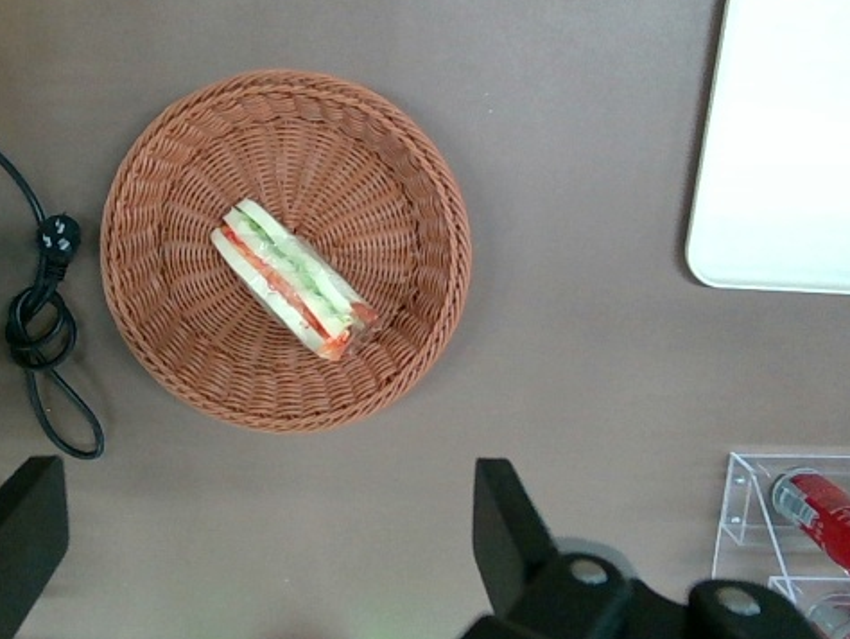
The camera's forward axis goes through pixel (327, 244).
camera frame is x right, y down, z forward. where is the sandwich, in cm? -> (-2.4, 2.7, 51.2)
